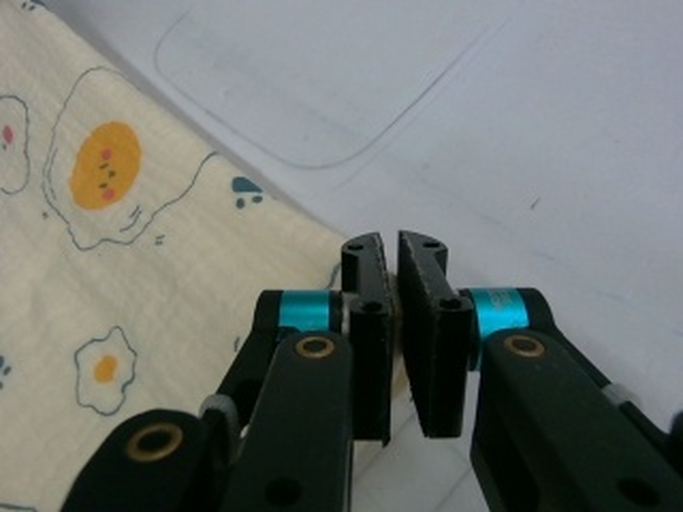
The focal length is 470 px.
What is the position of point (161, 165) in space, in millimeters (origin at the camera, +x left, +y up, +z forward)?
(73, 37, 187)

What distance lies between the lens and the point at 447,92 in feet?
0.561

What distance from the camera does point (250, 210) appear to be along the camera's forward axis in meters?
0.163

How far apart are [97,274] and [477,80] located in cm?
16.1

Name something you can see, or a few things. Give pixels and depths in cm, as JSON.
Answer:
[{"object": "cloth", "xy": [82, 246], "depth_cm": 18.7}]

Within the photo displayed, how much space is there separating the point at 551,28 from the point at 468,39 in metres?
0.030

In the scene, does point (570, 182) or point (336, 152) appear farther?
point (336, 152)

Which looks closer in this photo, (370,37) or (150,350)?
(150,350)

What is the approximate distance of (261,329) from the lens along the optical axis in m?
0.080

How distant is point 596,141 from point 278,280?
11.0 centimetres

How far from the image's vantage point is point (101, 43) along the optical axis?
25.0cm

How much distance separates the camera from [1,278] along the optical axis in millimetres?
195

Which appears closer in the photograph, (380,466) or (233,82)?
(380,466)

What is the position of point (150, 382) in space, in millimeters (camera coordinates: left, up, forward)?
(62, -42, 151)

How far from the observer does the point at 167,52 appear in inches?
9.04

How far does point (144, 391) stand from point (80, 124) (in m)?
0.132

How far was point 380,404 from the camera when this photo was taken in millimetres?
79

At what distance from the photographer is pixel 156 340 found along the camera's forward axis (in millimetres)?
156
